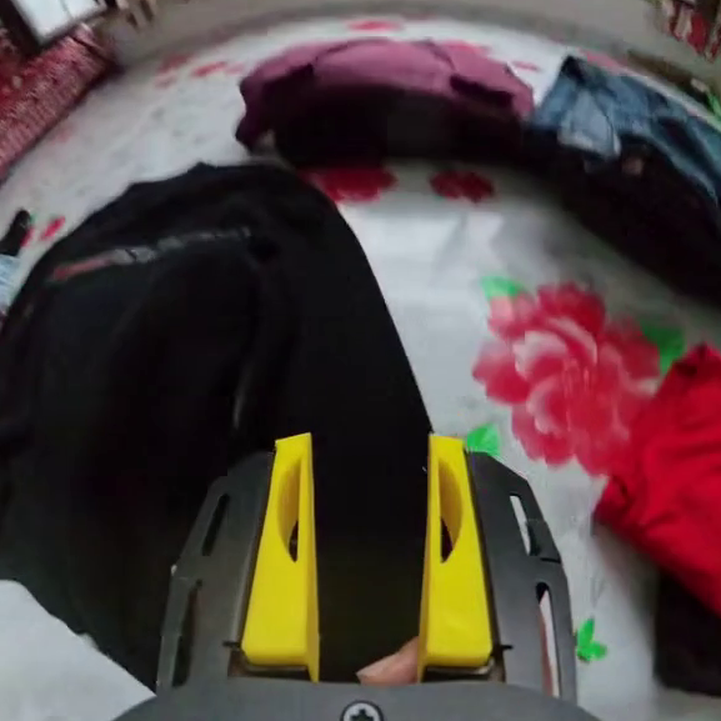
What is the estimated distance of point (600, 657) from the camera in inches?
8.20

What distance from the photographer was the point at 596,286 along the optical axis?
412mm

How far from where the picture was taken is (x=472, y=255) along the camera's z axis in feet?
1.445

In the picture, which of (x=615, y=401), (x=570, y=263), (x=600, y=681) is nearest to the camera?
(x=600, y=681)

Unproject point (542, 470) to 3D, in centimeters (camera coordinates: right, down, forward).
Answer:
(18.1, 9.9, 30.6)

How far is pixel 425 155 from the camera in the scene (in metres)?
0.546

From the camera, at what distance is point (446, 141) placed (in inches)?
20.19

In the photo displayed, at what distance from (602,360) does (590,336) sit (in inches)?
1.28

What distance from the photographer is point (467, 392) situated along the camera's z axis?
35.0 centimetres

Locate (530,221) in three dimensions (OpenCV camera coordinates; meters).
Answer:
(0.242, -0.211, 0.472)

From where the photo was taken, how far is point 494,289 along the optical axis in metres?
0.413

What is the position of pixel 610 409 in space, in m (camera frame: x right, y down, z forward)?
(0.276, 0.038, 0.331)

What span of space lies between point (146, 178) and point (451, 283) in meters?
0.684

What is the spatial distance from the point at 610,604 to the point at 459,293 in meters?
0.375

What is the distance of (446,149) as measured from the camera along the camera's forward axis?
52.8 cm

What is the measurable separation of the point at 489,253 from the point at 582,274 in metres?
0.131

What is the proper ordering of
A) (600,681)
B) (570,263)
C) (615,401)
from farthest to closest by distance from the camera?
(570,263) > (615,401) > (600,681)

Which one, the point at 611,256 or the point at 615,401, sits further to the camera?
the point at 611,256

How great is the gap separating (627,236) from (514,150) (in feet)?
0.713

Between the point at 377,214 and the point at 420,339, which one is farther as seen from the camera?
the point at 377,214

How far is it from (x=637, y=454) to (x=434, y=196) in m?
0.426

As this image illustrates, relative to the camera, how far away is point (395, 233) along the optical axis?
467 mm
